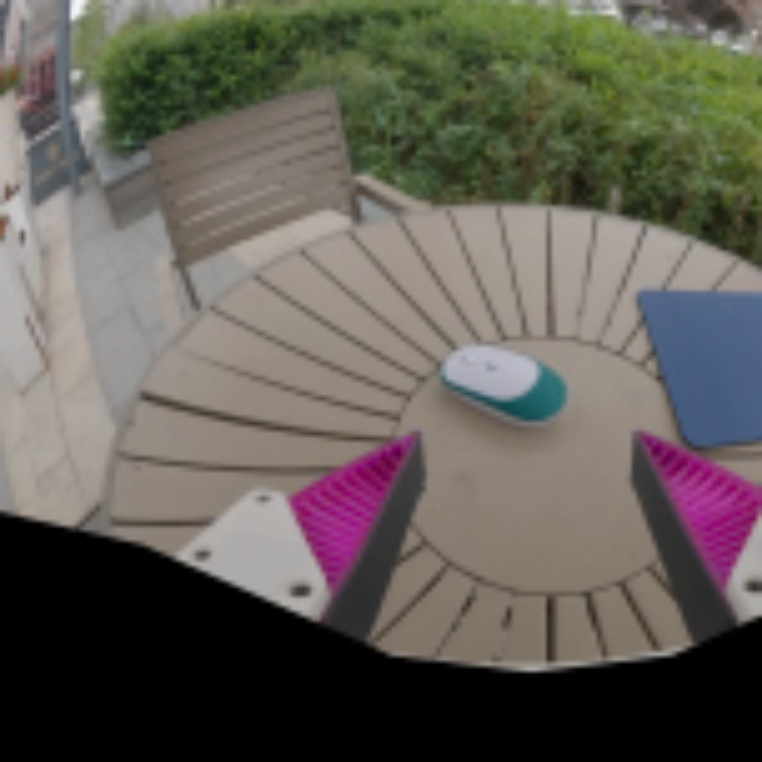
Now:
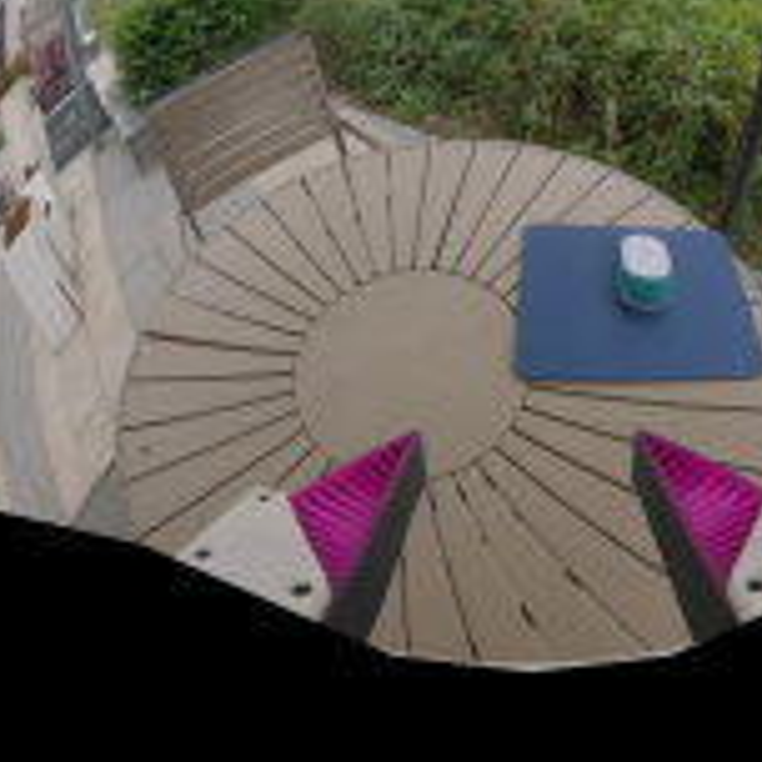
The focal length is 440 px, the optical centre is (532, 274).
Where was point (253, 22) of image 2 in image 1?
[241, 85]
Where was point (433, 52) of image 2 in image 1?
[428, 134]
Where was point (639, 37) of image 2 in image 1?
[648, 123]
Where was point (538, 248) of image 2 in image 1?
[659, 313]
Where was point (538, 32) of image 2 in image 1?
[543, 117]
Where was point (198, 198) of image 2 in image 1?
[193, 249]
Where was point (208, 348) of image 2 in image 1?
[244, 426]
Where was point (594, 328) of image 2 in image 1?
[742, 390]
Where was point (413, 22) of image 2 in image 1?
[408, 102]
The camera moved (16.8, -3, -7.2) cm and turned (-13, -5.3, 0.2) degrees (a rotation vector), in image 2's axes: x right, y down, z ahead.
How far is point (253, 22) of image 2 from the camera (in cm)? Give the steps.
Same point in image 1: (241, 85)
Lens distortion: too large to triangulate
Depth ≈ 229.4 cm
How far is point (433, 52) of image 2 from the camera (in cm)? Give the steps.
Same point in image 1: (428, 134)
Lens distortion: too large to triangulate
Depth ≈ 207.7 cm
